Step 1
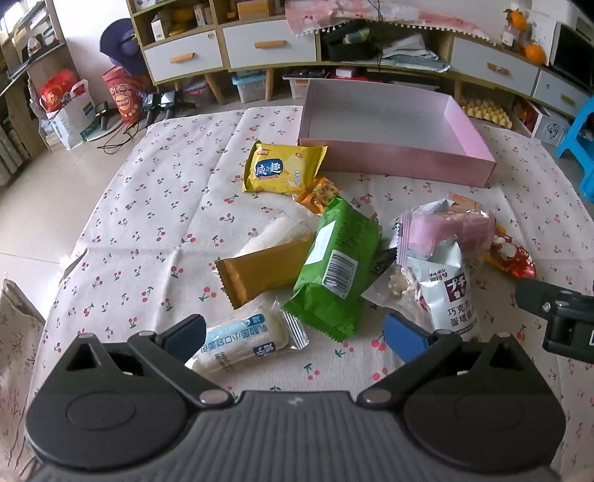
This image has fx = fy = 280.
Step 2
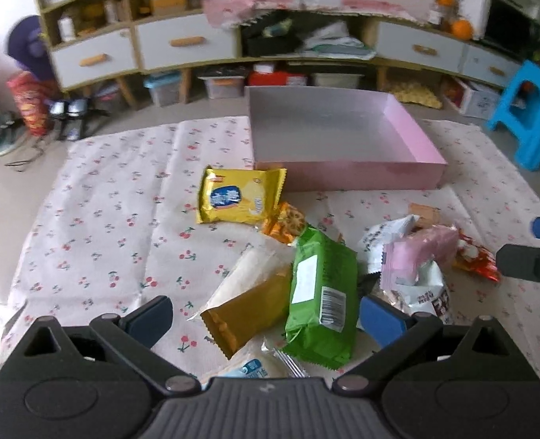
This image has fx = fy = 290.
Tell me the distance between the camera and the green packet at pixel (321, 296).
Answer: Around 203 millimetres
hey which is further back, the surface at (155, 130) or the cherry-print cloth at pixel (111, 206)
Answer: The surface at (155, 130)
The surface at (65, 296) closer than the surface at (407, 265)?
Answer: No
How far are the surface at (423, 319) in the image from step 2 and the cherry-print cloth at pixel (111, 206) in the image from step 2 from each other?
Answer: Around 350 millimetres
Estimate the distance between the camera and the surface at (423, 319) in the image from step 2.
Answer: Around 87 millimetres
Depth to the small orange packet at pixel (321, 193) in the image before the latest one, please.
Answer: Around 266 millimetres
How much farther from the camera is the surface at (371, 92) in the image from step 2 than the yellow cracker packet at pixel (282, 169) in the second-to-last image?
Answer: 154 millimetres
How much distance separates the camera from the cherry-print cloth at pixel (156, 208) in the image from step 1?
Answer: Around 318 millimetres
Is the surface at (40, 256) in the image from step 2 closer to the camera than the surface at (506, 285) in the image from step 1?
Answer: No
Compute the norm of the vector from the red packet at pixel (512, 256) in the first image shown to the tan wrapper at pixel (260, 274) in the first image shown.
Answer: Around 242 millimetres
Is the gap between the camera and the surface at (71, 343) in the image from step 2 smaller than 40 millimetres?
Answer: No
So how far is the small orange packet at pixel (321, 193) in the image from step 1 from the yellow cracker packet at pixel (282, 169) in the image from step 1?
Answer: Around 57 millimetres
